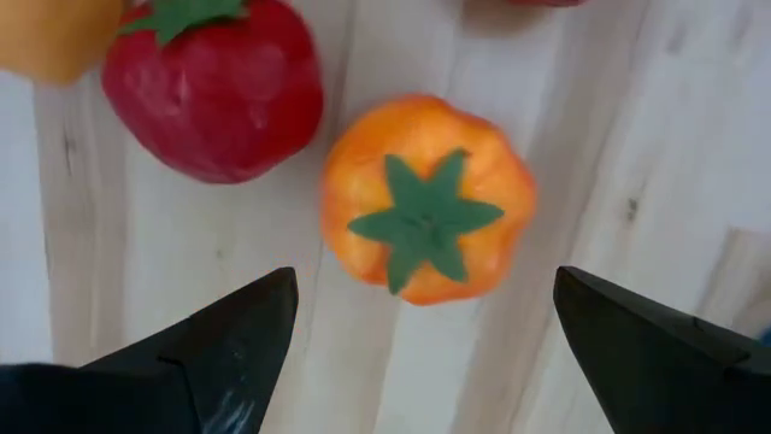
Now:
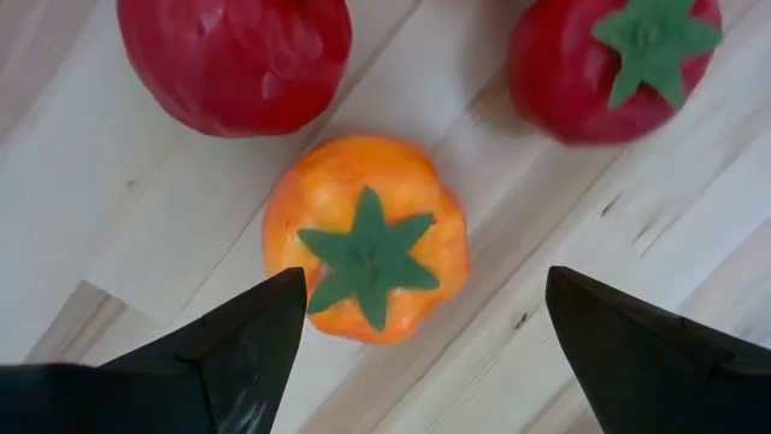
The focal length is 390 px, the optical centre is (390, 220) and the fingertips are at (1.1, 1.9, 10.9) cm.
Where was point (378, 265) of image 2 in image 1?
[436, 221]
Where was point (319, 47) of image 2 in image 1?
[280, 55]
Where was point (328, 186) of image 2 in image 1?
[354, 173]
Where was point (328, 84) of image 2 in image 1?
[310, 83]
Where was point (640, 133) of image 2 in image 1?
out of view
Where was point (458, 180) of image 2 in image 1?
[488, 100]
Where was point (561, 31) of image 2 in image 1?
out of view
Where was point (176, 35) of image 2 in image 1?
[165, 115]
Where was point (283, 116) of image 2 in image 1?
[288, 132]
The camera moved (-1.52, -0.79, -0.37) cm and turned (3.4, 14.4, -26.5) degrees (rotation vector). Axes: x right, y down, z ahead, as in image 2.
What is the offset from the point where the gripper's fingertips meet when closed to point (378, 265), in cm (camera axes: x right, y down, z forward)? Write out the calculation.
Same point in image 1: (436, 221)
Lens distortion: small
With the camera's turn undone = (436, 221) rotated by (-3.4, -14.4, 26.5) degrees = (330, 242)
Disparity in x = 330 - 378 = -48 px
Pixels from centre = 330 - 390 = -60 px
Depth = (focal length * move right - pixels from centre * move ahead) / disparity = (390 * (-1.52) - (-60) * (-0.37)) / (-48) = (-592.8 - 22.2) / (-48) = -615 / (-48) = 12.8 cm
Right of the camera = (x - centre x) * depth / focal length = (378 - 390) * 12.8 / 390 = -0.4 cm
Down from the camera = (y - centre y) * depth / focal length = (265 - 220) * 12.8 / 390 = 1.5 cm
Offset = (right, down, depth) - fingertips = (-0.4, 1.5, 12.8) - (1.1, 1.9, 10.9) = (-1.5, -0.4, 1.9) cm
Is that point where the fingertips would close? no
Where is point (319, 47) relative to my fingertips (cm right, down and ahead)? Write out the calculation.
Same point in image 1: (280, 55)
Lens distortion: small
With the camera's turn undone = (280, 55) rotated by (-3.4, -14.4, 26.5) degrees = (262, 13)
Disparity in x = 262 - 319 = -57 px
Pixels from centre = 262 - 390 = -128 px
Depth = (focal length * move right - pixels from centre * move ahead) / disparity = (390 * (-1.52) - (-128) * (-0.37)) / (-57) = (-592.8 - 47.36) / (-57) = -640.16 / (-57) = 11.2 cm
Right of the camera = (x - centre x) * depth / focal length = (319 - 390) * 11.2 / 390 = -2.0 cm
Down from the camera = (y - centre y) * depth / focal length = (47 - 220) * 11.2 / 390 = -5.0 cm
Offset = (right, down, depth) - fingertips = (-2.0, -5.0, 11.2) - (1.1, 1.9, 10.9) = (-3.1, -6.9, 0.3) cm
Is that point where the fingertips would close? no
